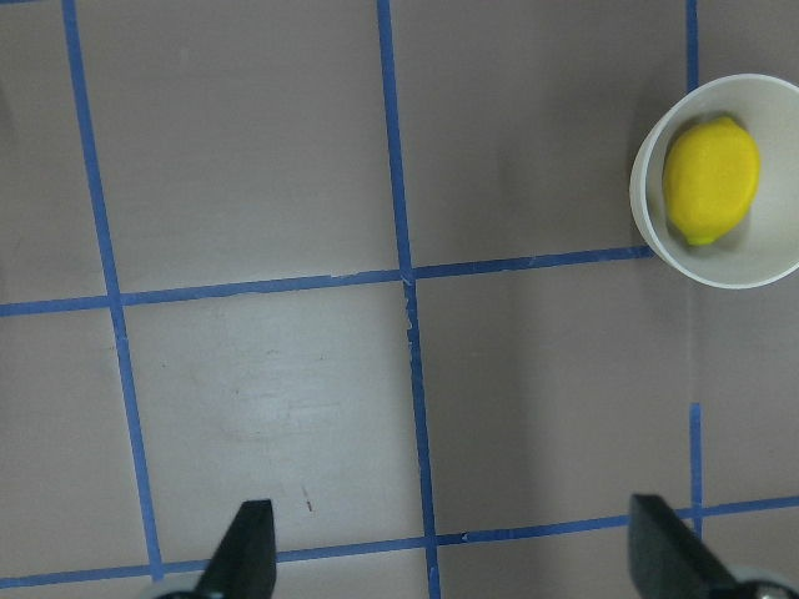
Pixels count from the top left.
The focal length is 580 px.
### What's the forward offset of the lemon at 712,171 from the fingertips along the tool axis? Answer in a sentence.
To be level with the lemon at 712,171, the gripper must still advance 275 mm.

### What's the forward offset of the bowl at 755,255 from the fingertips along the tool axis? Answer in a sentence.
To be level with the bowl at 755,255, the gripper must still advance 299 mm.

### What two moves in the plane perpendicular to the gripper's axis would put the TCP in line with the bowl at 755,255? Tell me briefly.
You'd move 259 mm right and 61 mm up.

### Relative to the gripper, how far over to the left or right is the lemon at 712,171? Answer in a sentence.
Centering the tool tip on the lemon at 712,171 calls for a sideways translation of 209 mm right.

